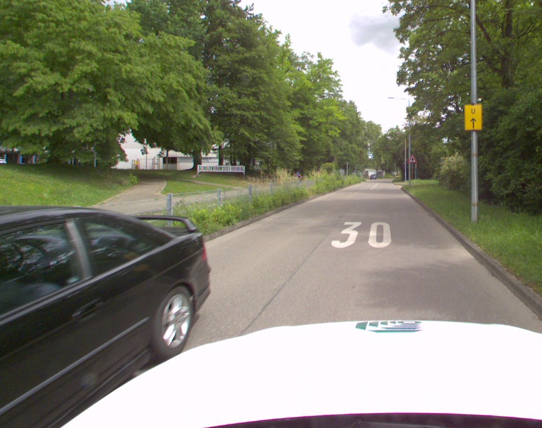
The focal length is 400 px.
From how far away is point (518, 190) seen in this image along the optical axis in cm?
961

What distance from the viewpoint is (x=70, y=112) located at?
2222cm

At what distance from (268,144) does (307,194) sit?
16.4 m

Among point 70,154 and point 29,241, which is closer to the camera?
point 29,241

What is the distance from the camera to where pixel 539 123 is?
7718 mm

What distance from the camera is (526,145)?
8686 millimetres

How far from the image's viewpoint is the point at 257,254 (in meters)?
7.94

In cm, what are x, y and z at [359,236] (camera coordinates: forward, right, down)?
(915, 202, 52)

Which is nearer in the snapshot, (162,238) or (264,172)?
(162,238)

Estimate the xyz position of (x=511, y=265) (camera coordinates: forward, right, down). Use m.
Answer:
(5.05, 3.29, 0.74)

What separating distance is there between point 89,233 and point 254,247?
5271 mm

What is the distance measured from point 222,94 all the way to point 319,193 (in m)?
15.2

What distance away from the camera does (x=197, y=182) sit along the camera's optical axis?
32343mm

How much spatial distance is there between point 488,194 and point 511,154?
538cm

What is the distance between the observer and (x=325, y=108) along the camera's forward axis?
49.3 meters

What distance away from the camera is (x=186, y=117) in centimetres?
2923

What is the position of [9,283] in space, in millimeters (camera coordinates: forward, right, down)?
(3379, -1670, 427)

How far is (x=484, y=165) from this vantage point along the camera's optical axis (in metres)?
10.7

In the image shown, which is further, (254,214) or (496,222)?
(254,214)

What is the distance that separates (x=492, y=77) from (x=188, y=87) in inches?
798

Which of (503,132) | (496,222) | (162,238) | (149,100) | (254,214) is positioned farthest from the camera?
(149,100)

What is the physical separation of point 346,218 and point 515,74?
8.33 m

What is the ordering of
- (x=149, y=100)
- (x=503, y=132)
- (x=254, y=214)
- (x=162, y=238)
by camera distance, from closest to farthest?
1. (x=162, y=238)
2. (x=503, y=132)
3. (x=254, y=214)
4. (x=149, y=100)
